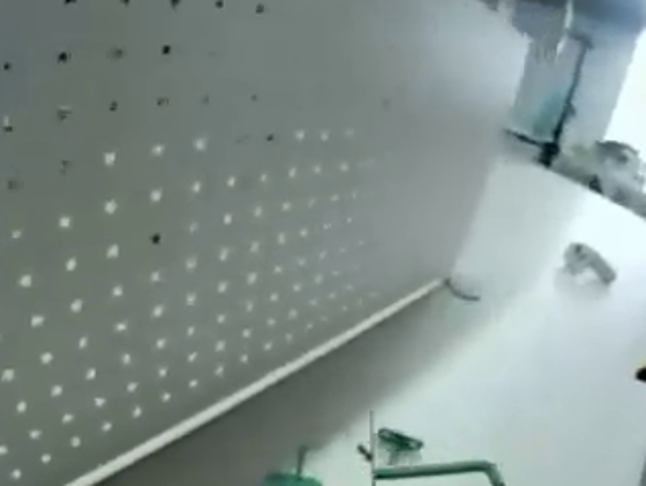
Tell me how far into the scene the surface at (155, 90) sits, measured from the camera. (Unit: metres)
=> 0.192
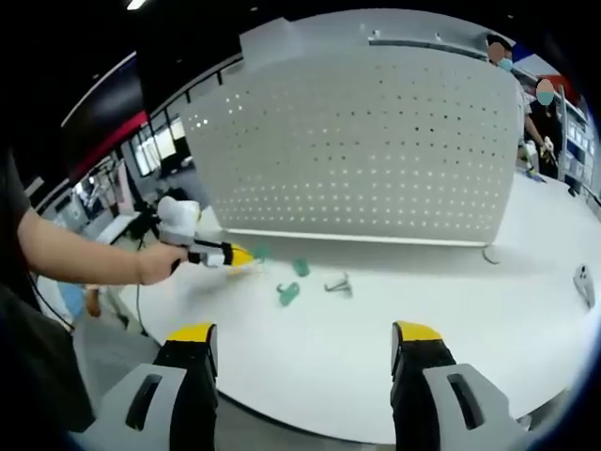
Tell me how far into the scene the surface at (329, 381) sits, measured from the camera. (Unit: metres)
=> 0.198
